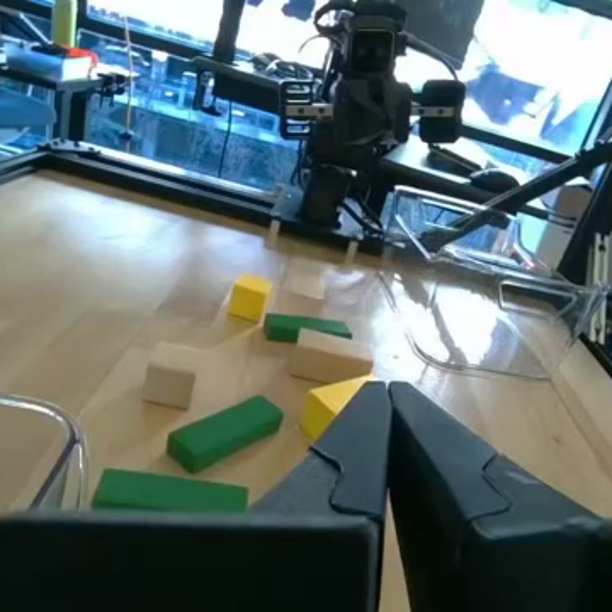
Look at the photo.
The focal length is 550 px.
<question>For a 70 millimeters opening, is the green block located at (220, 434) narrow enough?</question>
<answer>yes</answer>
<question>For this image, determine the depth of the yellow block located at (250, 296).</question>
<answer>around 498 millimeters</answer>
<question>How big is the green block located at (220, 434) along its longest side?</question>
<answer>around 73 millimeters</answer>
<question>Which is further off, the green block located at (220, 434) or the green bar located at (284, 325)?</question>
<answer>the green bar</answer>
